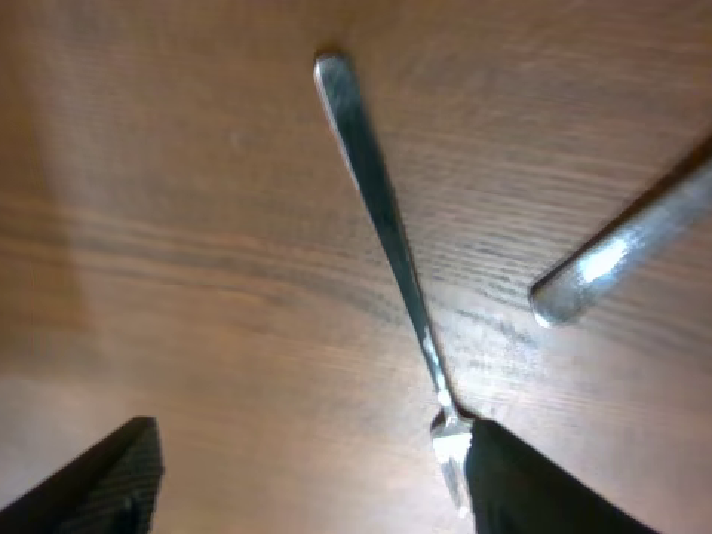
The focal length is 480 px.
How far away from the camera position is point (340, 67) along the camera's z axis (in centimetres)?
13.9

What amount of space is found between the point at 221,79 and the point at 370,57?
45 millimetres

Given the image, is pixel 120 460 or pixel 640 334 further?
pixel 640 334

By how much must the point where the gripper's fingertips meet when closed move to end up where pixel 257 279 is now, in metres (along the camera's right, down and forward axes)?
(-0.028, -0.030, 0.085)

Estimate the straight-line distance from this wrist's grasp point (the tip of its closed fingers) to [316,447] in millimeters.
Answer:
140

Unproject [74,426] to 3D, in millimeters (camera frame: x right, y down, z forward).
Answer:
(-145, 82, 234)

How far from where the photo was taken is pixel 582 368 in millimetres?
190

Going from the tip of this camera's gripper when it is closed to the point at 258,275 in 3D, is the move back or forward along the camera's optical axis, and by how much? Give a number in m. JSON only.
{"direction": "forward", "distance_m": 0.084}

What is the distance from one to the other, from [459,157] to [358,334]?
0.254 feet

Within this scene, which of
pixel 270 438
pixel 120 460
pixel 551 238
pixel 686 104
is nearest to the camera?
pixel 120 460

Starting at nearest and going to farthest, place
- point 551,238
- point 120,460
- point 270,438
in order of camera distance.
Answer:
1. point 120,460
2. point 551,238
3. point 270,438

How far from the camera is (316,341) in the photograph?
19.3 centimetres

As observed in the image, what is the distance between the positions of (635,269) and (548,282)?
0.027 meters

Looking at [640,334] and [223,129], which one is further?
[640,334]

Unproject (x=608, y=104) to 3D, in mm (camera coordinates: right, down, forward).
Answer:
(70, -46, 141)

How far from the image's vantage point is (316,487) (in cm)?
24.1

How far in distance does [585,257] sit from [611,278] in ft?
0.041

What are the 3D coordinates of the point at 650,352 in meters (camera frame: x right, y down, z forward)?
(0.106, 0.031, 0.184)

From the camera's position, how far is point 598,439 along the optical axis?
0.684ft

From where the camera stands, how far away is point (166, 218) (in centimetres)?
16.9

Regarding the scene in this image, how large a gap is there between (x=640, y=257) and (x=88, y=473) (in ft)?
0.541

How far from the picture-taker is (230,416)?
0.219m

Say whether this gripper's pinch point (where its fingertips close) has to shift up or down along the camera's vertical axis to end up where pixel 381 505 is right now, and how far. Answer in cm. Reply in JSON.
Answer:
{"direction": "down", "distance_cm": 8.5}

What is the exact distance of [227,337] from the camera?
0.195 m

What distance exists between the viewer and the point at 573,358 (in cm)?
18.8

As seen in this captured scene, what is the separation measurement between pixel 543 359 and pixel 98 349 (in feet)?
0.610

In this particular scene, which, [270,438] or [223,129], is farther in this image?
[270,438]
